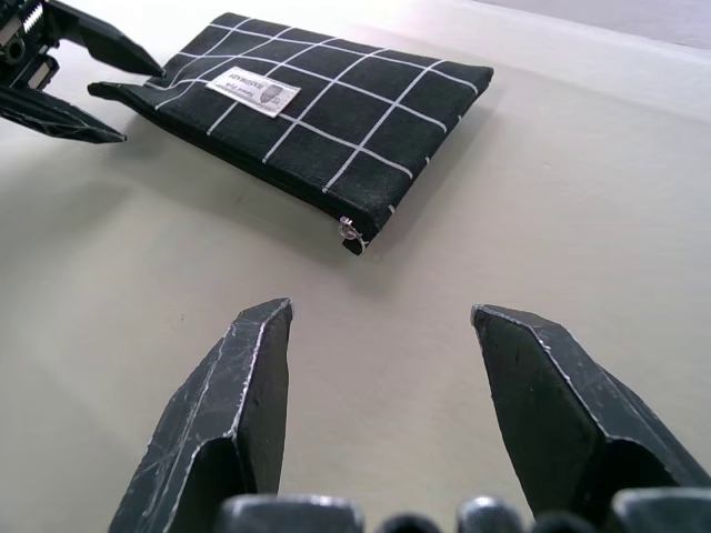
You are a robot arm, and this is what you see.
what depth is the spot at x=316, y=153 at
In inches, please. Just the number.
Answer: 8.3
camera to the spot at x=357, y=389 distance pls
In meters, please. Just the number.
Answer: 0.165
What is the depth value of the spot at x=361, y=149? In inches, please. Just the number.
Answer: 8.1
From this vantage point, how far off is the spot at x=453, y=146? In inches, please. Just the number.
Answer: 8.8
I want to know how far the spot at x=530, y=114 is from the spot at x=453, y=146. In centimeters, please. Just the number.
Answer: 4.2
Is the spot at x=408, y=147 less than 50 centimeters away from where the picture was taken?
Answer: Yes
